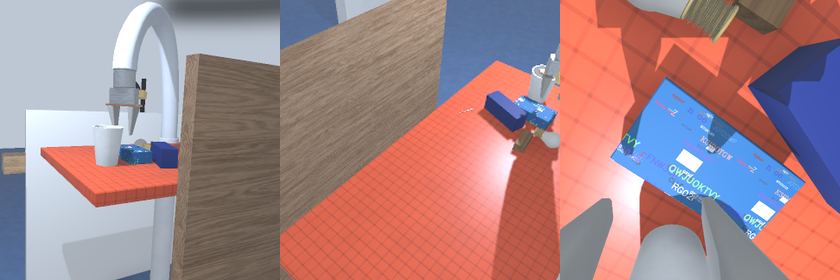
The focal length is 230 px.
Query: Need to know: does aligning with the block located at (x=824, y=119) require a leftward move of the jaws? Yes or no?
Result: No
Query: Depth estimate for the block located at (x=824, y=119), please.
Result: ~13.2 cm
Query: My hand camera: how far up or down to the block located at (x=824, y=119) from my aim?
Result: 4.3 cm up
